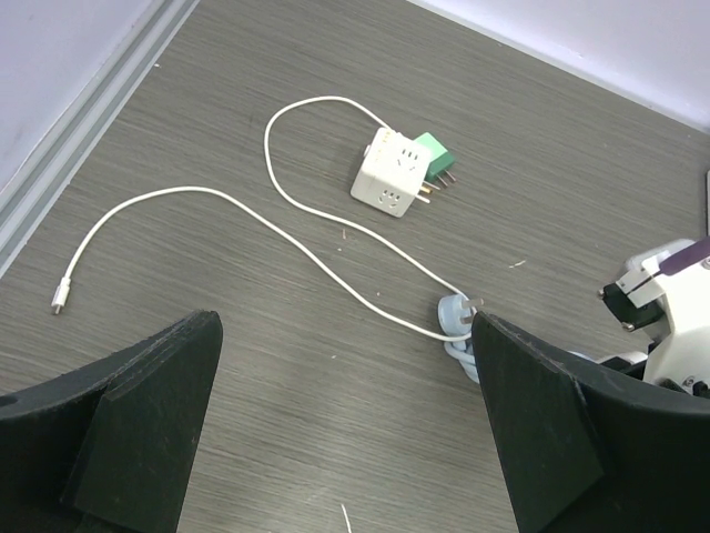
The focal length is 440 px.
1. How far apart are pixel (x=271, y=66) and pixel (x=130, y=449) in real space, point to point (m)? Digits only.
0.470
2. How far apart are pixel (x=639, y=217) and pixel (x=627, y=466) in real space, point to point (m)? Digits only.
0.557
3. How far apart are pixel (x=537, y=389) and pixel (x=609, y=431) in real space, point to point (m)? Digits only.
0.027
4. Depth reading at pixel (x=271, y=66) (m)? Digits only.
0.477
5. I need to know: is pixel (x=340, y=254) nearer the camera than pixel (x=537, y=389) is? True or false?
False
